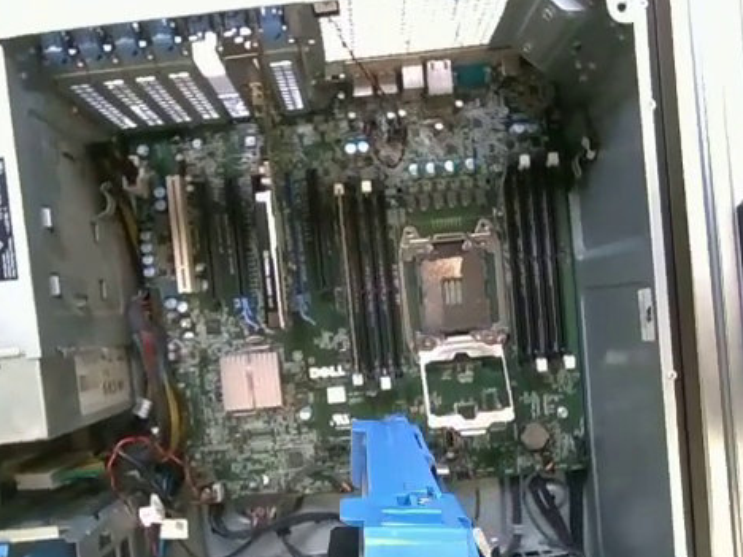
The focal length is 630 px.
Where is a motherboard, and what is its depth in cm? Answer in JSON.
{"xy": [358, 257], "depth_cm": 47.7}
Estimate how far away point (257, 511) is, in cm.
49.1
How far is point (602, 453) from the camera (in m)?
0.459
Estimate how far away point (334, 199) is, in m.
0.474
